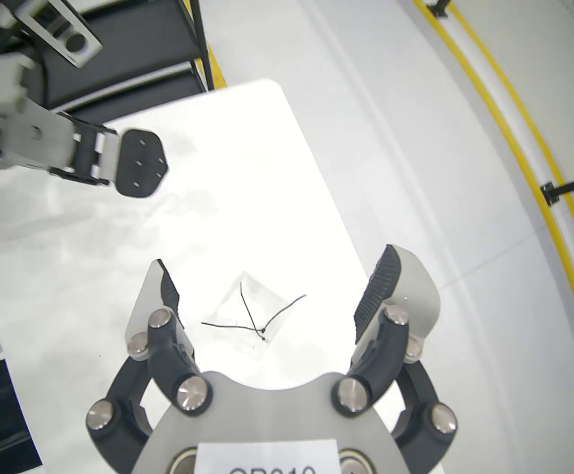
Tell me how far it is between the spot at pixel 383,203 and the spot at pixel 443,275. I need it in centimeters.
45.5
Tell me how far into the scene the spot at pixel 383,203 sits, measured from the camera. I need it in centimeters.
103.9
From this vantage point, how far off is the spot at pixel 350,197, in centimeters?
102.5
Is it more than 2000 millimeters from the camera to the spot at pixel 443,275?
no
